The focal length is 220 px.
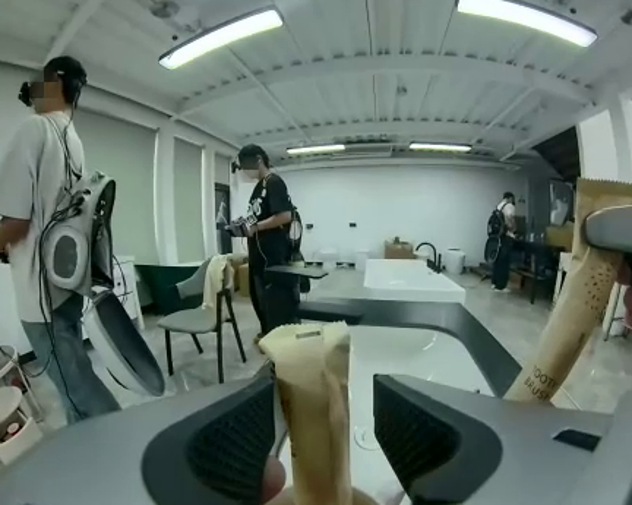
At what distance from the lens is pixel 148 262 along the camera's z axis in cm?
272.8

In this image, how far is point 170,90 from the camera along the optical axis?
226.1 centimetres

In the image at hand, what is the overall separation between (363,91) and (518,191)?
424.0 centimetres

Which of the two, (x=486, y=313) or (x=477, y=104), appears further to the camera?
(x=477, y=104)

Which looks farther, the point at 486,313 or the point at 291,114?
the point at 291,114

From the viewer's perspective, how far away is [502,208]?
281.2 cm

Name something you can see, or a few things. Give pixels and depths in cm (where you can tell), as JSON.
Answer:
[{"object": "paper-wrapped toothbrush", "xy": [312, 448]}, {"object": "chair", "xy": [195, 319], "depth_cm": 131.5}]

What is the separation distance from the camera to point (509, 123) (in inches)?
107.51

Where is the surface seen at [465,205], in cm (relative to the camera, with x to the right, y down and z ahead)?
(329.7, -108.8, 423.8)

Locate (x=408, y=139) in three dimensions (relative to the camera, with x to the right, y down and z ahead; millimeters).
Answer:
(1805, -2266, 3920)

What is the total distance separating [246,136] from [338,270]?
347.5 cm

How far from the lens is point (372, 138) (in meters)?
4.17

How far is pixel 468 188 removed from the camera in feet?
13.68

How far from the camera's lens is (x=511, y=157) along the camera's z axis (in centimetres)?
365.5

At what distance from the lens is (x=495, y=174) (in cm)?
397.5

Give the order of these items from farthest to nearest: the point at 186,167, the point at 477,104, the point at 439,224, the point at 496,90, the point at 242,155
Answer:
the point at 439,224
the point at 186,167
the point at 477,104
the point at 496,90
the point at 242,155

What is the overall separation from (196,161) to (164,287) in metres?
2.35

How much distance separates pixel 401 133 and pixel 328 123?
132.7cm
